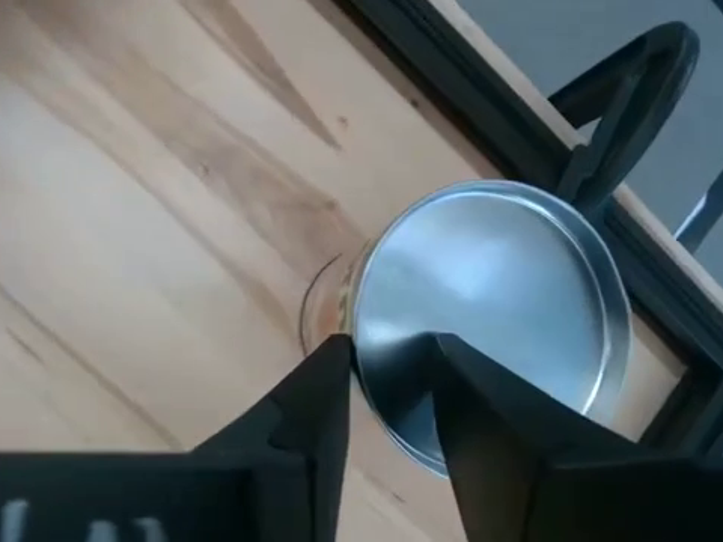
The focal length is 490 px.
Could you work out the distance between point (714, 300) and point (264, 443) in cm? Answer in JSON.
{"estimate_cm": 21.8}

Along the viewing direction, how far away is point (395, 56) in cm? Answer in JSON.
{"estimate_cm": 20.1}

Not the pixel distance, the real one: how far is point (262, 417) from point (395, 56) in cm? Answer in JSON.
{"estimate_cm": 17.5}

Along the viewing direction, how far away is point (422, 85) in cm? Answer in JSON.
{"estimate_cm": 20.2}

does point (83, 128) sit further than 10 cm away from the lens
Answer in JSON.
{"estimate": true}

